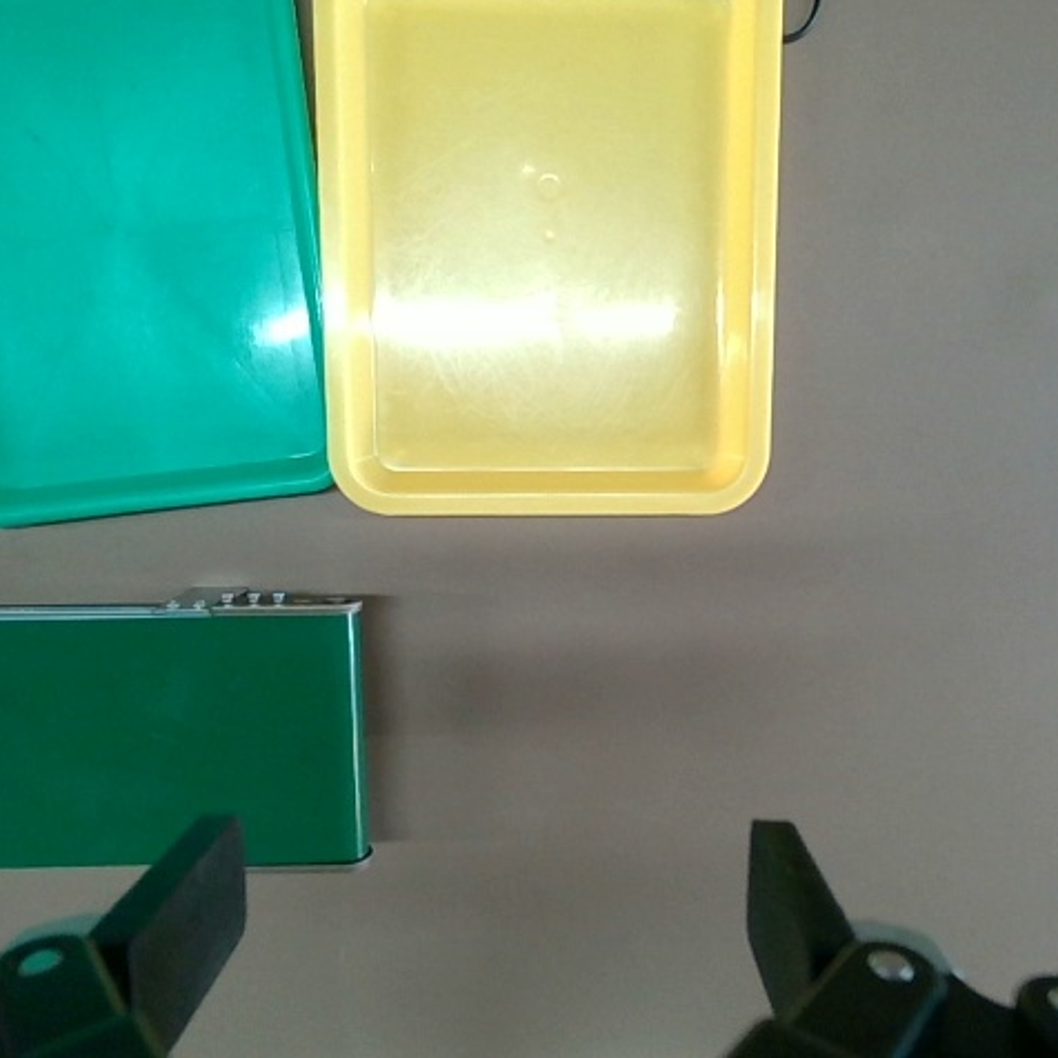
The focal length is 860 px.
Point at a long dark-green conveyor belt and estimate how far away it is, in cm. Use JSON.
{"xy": [94, 736], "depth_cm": 48.8}
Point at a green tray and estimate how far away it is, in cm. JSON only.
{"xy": [94, 238], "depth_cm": 51.6}
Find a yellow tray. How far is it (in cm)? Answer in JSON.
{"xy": [547, 258], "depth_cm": 52.5}
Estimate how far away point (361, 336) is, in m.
0.519
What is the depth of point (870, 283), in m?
0.533
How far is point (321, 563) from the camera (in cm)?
54.8
